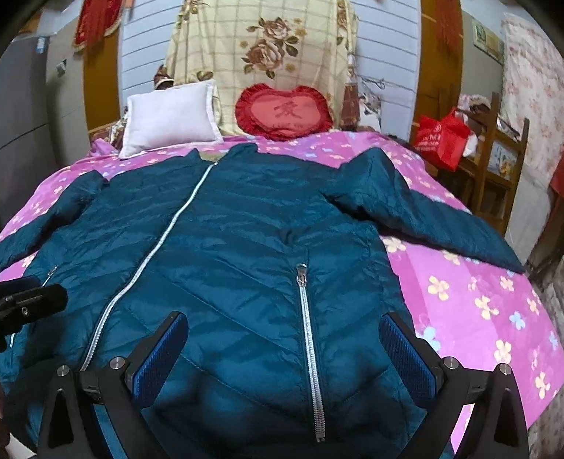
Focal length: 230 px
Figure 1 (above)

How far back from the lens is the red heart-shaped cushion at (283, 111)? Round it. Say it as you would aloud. ninety-four centimetres
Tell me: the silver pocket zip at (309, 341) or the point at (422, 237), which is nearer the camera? the silver pocket zip at (309, 341)
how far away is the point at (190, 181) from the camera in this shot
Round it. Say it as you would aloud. forty-two centimetres
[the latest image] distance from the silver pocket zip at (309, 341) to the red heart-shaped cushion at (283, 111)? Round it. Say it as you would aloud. one hundred centimetres
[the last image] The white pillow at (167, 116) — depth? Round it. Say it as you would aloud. seventy-four centimetres
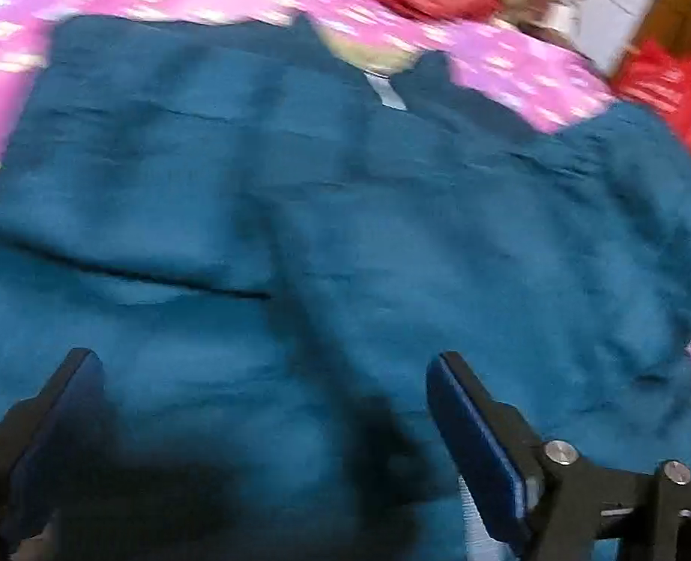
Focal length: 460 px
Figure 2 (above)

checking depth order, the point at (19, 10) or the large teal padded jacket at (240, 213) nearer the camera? the large teal padded jacket at (240, 213)
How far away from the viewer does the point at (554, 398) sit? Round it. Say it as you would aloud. twenty-one centimetres
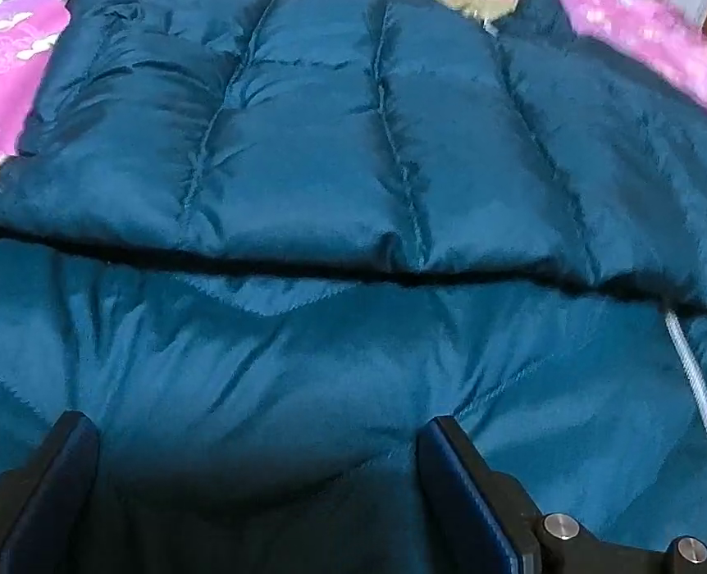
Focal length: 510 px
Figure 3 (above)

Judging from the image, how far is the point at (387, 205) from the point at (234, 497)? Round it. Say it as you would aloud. eight centimetres
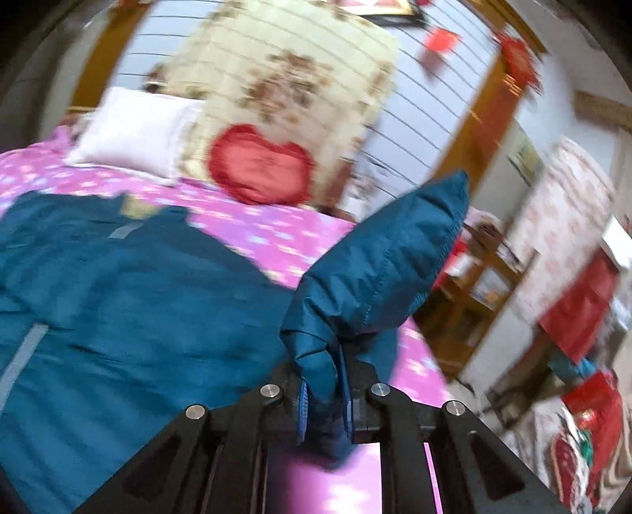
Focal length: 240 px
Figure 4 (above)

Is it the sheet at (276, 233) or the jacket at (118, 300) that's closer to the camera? the jacket
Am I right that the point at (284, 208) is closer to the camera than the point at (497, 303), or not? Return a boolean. true
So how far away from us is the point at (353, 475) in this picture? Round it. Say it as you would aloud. nineteen centimetres
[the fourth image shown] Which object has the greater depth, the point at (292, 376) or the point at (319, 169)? the point at (319, 169)
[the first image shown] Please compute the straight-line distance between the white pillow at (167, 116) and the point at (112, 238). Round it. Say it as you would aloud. seventy centimetres
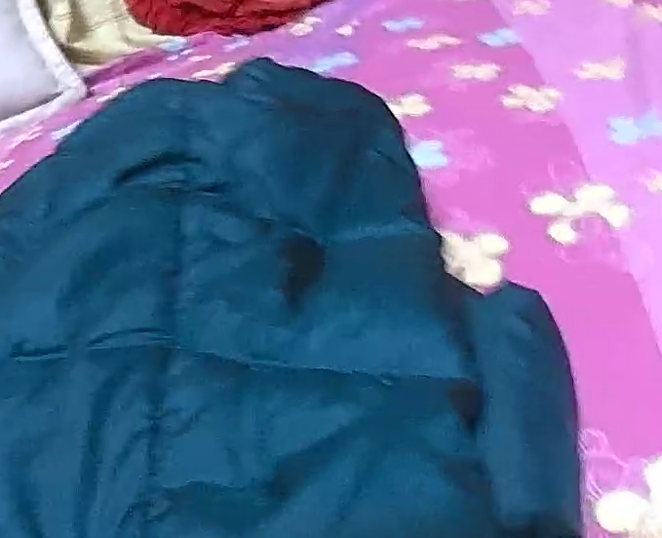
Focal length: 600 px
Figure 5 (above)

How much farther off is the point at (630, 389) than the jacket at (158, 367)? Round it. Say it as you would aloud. four centimetres
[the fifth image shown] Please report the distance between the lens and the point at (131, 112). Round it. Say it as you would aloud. twenty centimetres
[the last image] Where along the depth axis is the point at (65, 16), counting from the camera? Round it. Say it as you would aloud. seventy-eight centimetres
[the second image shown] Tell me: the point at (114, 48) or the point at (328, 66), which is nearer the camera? the point at (114, 48)
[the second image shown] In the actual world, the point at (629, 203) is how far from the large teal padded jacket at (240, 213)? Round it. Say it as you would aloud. twenty-four centimetres
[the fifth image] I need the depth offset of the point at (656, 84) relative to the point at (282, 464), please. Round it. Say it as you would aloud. twenty-three centimetres
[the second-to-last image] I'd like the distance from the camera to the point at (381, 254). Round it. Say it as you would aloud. eight centimetres
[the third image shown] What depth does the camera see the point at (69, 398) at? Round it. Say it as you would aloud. ten centimetres
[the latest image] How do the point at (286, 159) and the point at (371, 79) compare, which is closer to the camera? the point at (286, 159)
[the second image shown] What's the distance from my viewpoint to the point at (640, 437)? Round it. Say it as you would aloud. twenty-two centimetres
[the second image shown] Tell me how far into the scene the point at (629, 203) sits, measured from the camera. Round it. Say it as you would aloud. twenty-five centimetres
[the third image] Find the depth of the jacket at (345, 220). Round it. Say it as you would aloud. thirteen centimetres
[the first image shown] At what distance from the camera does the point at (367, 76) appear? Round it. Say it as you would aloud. ninety-four centimetres
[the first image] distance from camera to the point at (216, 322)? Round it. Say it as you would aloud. sixteen centimetres
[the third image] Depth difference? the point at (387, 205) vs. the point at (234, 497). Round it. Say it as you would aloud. four centimetres
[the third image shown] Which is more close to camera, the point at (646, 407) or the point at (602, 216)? the point at (646, 407)
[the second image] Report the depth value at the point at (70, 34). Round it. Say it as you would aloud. twenty-two centimetres
